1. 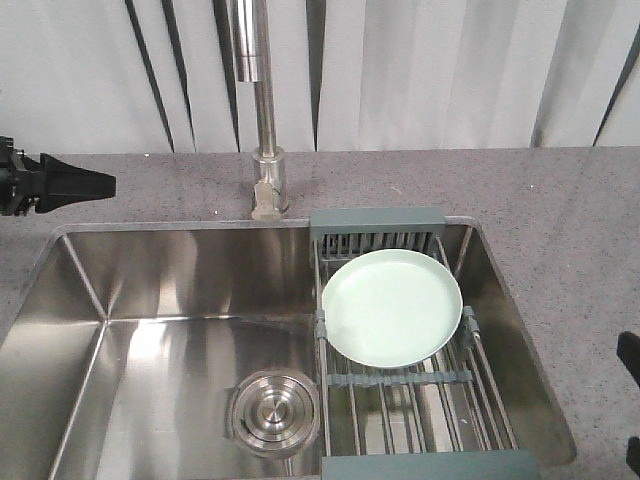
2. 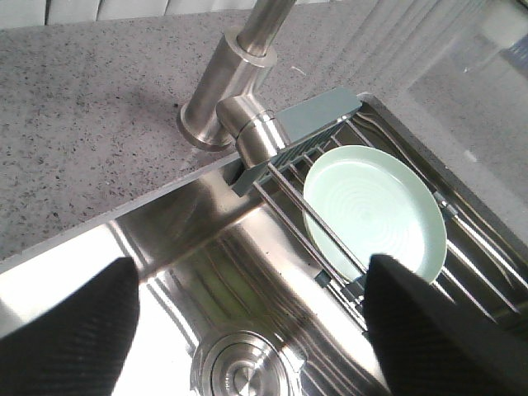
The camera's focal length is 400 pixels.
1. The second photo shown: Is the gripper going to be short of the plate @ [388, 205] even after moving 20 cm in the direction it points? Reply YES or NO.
YES.
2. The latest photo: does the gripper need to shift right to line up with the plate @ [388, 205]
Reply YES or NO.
YES.
